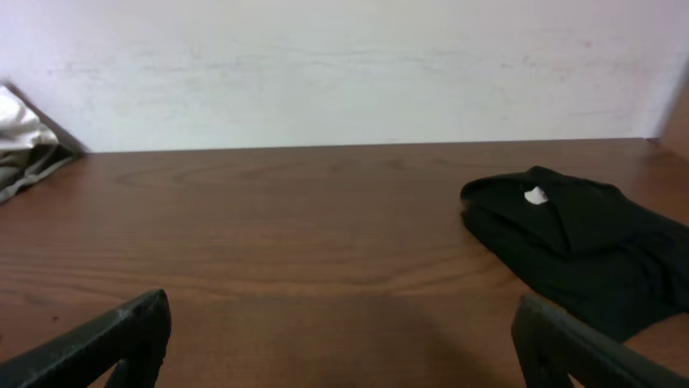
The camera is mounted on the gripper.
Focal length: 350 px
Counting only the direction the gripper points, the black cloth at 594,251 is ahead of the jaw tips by 173mm.
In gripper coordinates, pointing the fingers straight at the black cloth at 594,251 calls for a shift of 211mm right and 94mm down.
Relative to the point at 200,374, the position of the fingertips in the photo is higher.
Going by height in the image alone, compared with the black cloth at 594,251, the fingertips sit lower.
